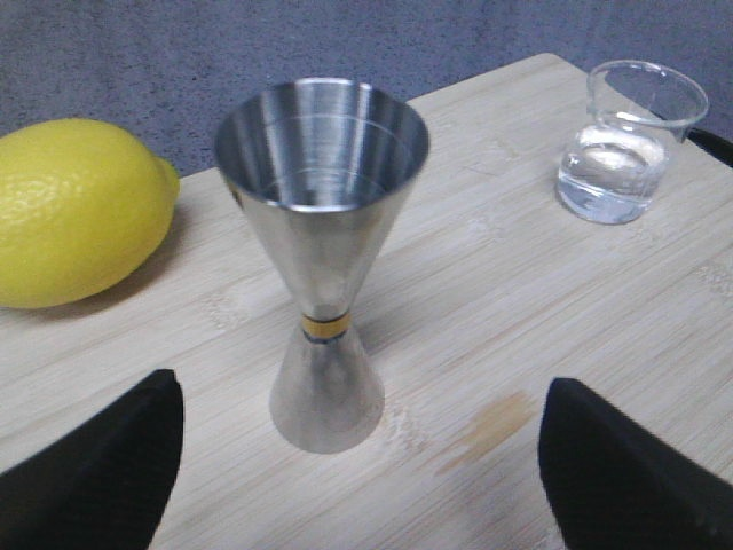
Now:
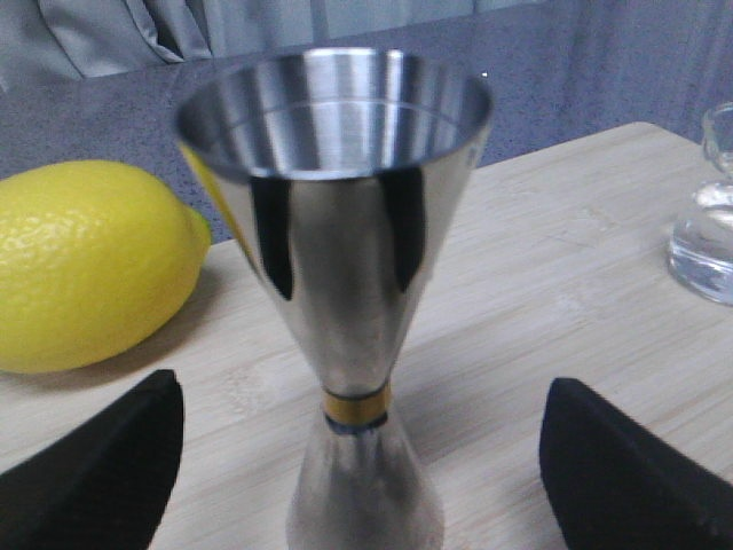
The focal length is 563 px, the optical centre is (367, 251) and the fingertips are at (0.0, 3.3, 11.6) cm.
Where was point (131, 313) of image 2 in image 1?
[123, 255]
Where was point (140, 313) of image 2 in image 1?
[130, 254]
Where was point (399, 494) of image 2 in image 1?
[354, 379]
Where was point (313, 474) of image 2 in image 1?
[292, 371]
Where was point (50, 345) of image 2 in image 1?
[59, 285]
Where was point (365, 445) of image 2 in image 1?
[332, 350]
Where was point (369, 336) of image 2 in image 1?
[338, 285]
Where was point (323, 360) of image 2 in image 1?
[305, 300]
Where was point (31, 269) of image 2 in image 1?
[40, 226]
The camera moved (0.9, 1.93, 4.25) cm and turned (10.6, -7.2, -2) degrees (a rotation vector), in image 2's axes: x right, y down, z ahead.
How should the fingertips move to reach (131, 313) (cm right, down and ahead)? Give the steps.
Match in image 1: (123, 255)
Lens distortion: small
Corrected for the turn = (123, 255) rotated by (-10.6, 7.2, 2) degrees = (198, 351)
Shift in x = 198 − 131 = 67 px
Pixels from centre = 198 − 367 = -169 px
Depth = (focal length × move right − pixels from centre × move ahead) ÷ shift = (563 × 0.9 − (-169) × 4.25) ÷ 67 = (506.7 − (-718.25)) ÷ 67 = 1224.95 ÷ 67 = 18.3 cm
Right of the camera = (x − centre x) × depth ÷ focal length = (131 − 367) × 18.3 ÷ 563 = -7.7 cm
Down from the camera = (y − centre y) × depth ÷ focal length = (313 − 251) × 18.3 ÷ 563 = 2.0 cm
Offset = (right, down, depth) − fingertips = (-7.7, 2.0, 18.3) − (0.0, 3.3, 11.6) = (-7.7, -1.3, 6.7) cm
Between the fingers? no
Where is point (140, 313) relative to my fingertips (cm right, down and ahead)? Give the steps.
Match in image 1: (130, 254)
Lens distortion: small
Corrected for the turn = (130, 254) rotated by (-10.6, 7.2, 2) degrees = (205, 350)
Shift in x = 205 − 140 = 65 px
Pixels from centre = 205 − 367 = -162 px
Depth = (focal length × move right − pixels from centre × move ahead) ÷ shift = (563 × 0.9 − (-162) × 4.25) ÷ 65 = (506.7 − (-688.5)) ÷ 65 = 1195.2 ÷ 65 = 18.4 cm
Right of the camera = (x − centre x) × depth ÷ focal length = (140 − 367) × 18.4 ÷ 563 = -7.4 cm
Down from the camera = (y − centre y) × depth ÷ focal length = (313 − 251) × 18.4 ÷ 563 = 2.0 cm
Offset = (right, down, depth) − fingertips = (-7.4, 2.0, 18.4) − (0.0, 3.3, 11.6) = (-7.4, -1.3, 6.8) cm
Between the fingers? no
